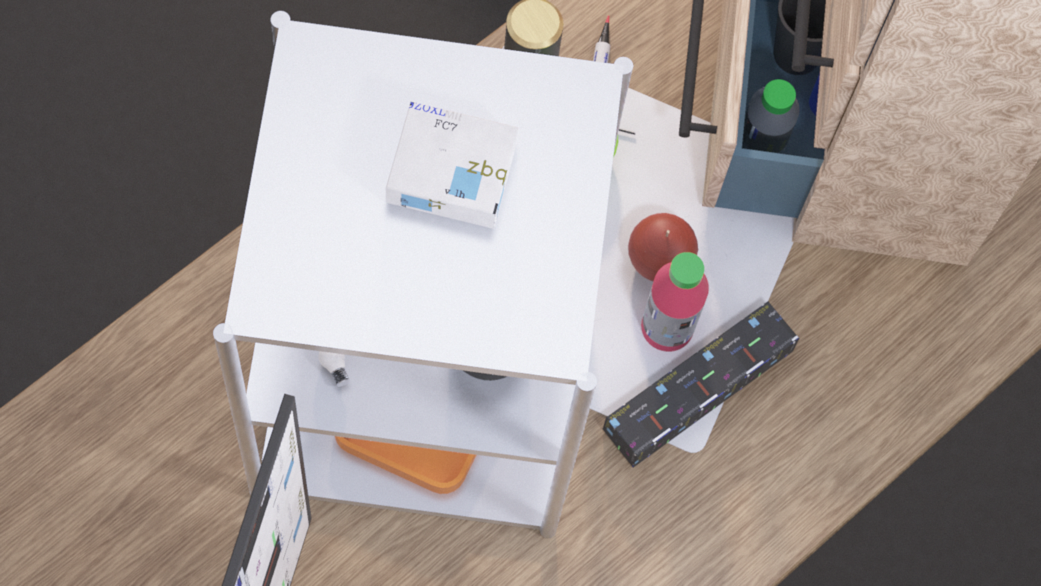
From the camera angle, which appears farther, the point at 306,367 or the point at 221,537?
the point at 221,537

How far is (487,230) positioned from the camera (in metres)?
1.622

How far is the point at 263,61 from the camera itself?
3.191 metres

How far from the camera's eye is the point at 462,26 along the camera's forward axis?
323.0cm

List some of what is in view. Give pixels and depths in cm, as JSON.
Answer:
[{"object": "bottle", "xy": [770, 117], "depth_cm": 203.9}, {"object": "box", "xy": [700, 384], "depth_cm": 200.2}]

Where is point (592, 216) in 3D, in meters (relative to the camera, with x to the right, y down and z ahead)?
(0.054, -0.057, 1.631)

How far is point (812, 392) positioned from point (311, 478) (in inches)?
18.73

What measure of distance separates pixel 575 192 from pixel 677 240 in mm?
406

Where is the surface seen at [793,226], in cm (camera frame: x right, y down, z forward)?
(26.4, -6.4, 210.3)

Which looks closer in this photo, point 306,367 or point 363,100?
point 363,100

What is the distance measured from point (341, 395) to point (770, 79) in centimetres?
60.7

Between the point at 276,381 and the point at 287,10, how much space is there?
1523 mm

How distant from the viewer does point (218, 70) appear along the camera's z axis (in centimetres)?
318.2

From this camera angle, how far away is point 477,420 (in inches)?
70.35

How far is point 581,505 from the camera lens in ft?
6.549

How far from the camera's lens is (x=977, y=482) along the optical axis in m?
3.020

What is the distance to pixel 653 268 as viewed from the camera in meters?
2.032

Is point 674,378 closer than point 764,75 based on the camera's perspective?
Yes
